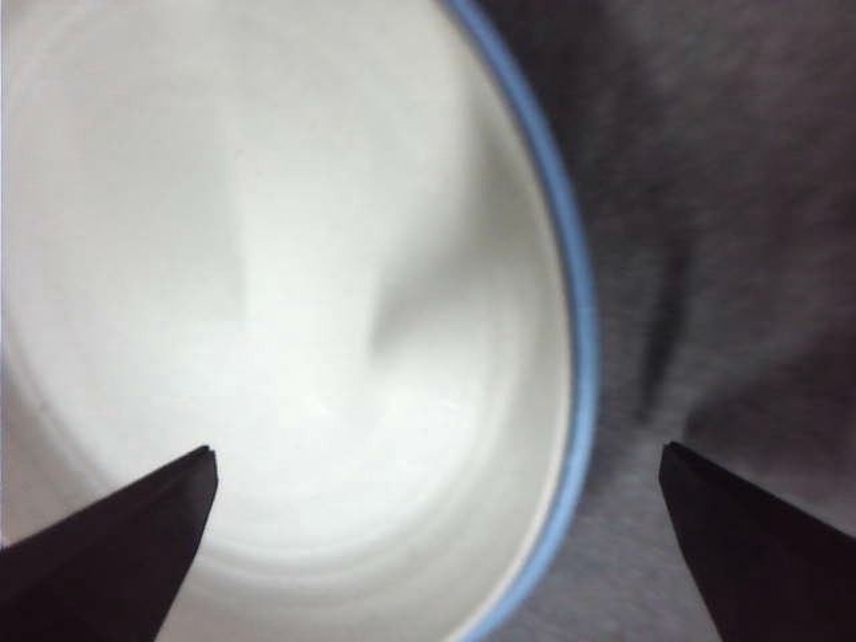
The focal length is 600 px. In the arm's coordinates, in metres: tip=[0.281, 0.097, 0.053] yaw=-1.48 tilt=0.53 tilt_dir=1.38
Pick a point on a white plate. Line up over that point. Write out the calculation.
White plate: at (281, 253)
Going straight down, the gripper lands at: (490, 425)
Offset right in the image ~ -0.066 m
Offset up in the image ~ 0.036 m
Image right, in the arm's axes = (cos(yaw), sin(yaw)) = (cos(-1.48), sin(-1.48)) = (0.091, -0.996)
Image up, in the arm's axes = (-sin(yaw), cos(yaw)) = (0.996, 0.091)
Move = offset right * image right + offset up * image up = -0.066 * (0.091, -0.996) + 0.036 * (0.996, 0.091) = (0.030, 0.069) m
Target = tip + move = (0.281, 0.097) + (0.030, 0.069) = (0.311, 0.166) m
Distance to move = sqrt(0.030**2 + 0.069**2) = 0.075 m
Lined up before the move (within 0.02 m)? 0.075 >= 0.02, so no
